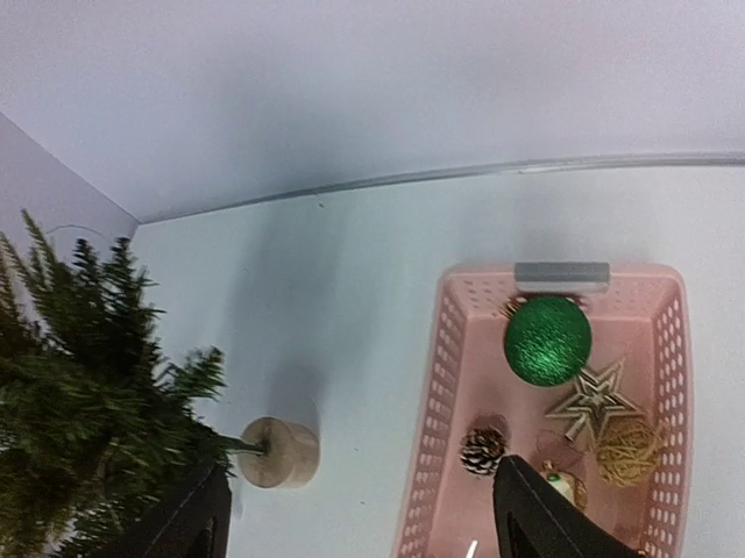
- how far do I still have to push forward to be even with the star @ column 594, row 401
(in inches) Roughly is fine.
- About 6 inches
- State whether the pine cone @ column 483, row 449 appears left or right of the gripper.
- Right
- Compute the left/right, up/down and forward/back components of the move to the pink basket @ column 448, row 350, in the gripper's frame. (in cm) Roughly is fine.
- Right 8 centimeters; down 12 centimeters; forward 22 centimeters
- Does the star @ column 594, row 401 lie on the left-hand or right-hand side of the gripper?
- Right
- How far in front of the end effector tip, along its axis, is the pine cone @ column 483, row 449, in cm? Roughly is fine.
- About 14 centimeters
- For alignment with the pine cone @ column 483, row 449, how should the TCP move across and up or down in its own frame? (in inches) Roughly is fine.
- Right 4 inches; down 7 inches
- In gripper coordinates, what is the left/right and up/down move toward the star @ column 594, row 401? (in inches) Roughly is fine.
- Right 8 inches; down 6 inches
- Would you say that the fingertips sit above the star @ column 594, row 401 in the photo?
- No
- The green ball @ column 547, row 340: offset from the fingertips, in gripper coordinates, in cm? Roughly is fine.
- Right 14 centimeters; down 8 centimeters; forward 17 centimeters
